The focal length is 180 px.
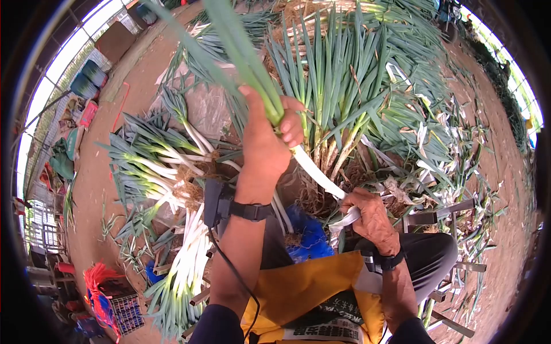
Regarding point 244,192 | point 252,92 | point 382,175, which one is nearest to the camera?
point 252,92

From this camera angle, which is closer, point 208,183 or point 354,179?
point 208,183

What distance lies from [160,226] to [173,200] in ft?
0.851

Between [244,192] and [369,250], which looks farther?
[369,250]

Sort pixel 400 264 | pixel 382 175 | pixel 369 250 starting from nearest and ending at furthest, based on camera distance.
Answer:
pixel 400 264, pixel 369 250, pixel 382 175

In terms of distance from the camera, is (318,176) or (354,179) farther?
(354,179)

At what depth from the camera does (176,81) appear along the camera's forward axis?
108.9 cm

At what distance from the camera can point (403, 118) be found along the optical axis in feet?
2.032

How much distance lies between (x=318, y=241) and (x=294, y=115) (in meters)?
0.557

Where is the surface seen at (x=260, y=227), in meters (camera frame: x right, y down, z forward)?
(-0.028, 0.084, 0.262)

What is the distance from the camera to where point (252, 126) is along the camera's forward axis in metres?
0.216

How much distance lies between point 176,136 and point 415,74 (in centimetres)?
134.7

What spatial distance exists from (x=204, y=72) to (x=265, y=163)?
3.960 feet

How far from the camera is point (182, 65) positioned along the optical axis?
112.5 centimetres

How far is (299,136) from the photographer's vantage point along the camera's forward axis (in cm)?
25.4

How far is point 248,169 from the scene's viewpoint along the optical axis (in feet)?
0.754

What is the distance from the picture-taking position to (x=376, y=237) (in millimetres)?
290

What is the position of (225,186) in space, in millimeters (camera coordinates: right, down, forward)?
(-74, 19, 243)

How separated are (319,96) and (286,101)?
0.553 meters

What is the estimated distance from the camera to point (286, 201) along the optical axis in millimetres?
798

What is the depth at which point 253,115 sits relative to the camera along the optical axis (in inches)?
8.43

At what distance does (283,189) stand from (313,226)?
223 millimetres

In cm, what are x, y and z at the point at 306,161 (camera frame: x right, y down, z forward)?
(4.6, -1.9, 28.9)
